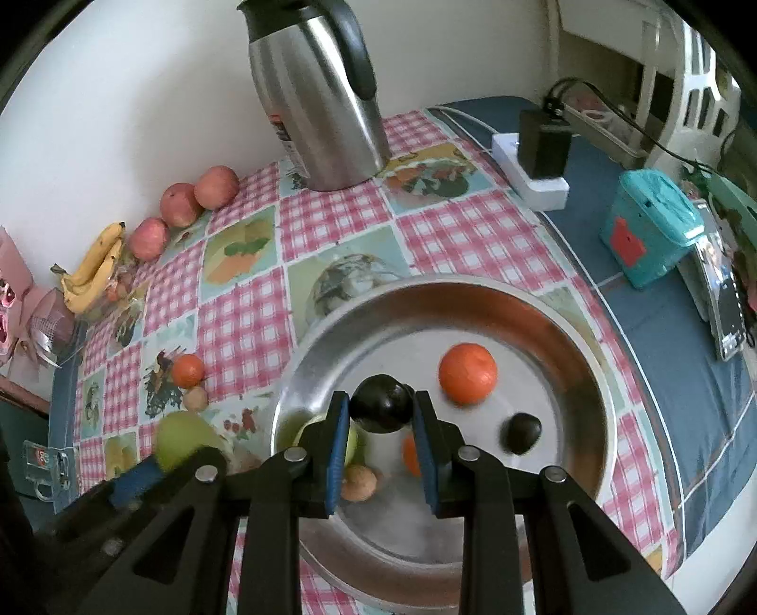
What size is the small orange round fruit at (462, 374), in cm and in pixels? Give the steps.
Actual span ≈ 3.8 cm
Edge pixels: (438, 374), (497, 374)
Span in the image = 497 − 438 = 59 px
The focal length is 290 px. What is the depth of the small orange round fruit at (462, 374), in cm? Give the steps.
Depth = focal length × actual span ÷ span in the image = 290 × 3.8 ÷ 59 = 18.7 cm
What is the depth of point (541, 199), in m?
0.234
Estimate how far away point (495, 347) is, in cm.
20.0
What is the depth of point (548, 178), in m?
0.225
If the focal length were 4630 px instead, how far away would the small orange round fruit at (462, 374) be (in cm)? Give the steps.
Depth = focal length × actual span ÷ span in the image = 4630 × 3.8 ÷ 59 = 298.2 cm
